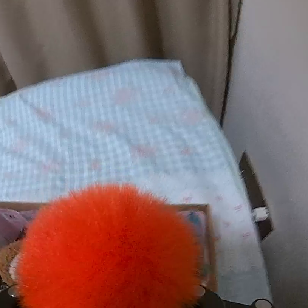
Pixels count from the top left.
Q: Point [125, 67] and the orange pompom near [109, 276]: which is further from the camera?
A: Point [125, 67].
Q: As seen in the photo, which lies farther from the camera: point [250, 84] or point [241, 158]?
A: Point [241, 158].
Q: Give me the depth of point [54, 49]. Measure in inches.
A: 24.1 inches.
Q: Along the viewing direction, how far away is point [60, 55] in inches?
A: 24.8 inches.
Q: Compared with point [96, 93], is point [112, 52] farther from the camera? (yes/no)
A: Yes.
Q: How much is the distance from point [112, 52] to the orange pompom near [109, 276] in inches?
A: 27.9 inches.
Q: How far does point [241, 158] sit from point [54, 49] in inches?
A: 25.7 inches.
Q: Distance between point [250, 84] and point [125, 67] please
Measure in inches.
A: 13.2 inches.
